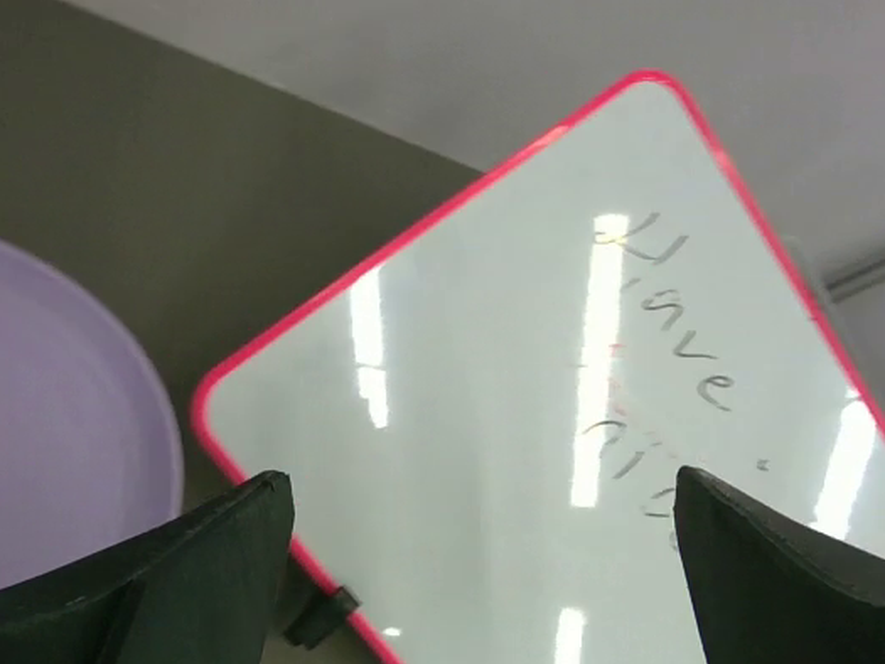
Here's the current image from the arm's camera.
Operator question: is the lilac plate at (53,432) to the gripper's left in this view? yes
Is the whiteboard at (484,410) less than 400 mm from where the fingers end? yes
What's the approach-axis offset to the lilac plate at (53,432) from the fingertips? 77 mm
